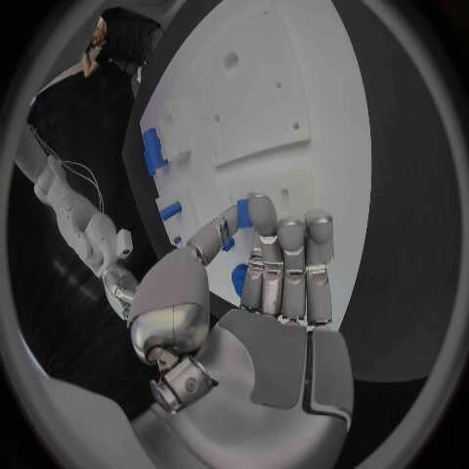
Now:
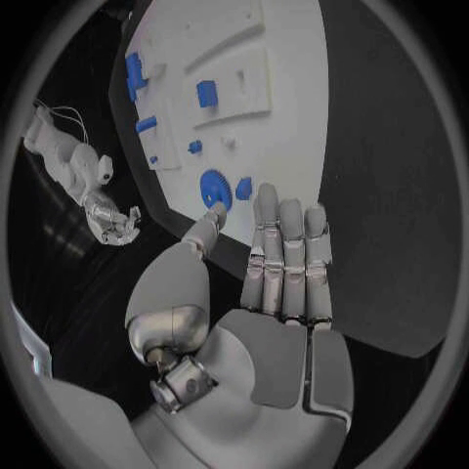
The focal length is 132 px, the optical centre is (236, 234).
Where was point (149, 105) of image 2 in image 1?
[171, 186]
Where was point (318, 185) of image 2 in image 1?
[350, 286]
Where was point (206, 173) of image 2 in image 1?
[240, 270]
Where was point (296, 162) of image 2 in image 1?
[333, 270]
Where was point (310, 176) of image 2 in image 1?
[344, 280]
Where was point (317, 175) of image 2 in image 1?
[350, 279]
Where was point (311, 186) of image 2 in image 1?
[344, 287]
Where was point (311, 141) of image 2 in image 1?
[348, 254]
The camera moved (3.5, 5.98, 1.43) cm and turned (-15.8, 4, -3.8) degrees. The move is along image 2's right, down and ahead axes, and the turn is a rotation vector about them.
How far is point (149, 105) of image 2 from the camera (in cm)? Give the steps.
Match in image 1: (171, 186)
Lens distortion: too large to triangulate
Estimated depth ≈ 17.9 cm
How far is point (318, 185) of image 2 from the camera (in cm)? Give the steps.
Match in image 1: (350, 286)
Lens distortion: too large to triangulate
Estimated depth ≈ 11.1 cm
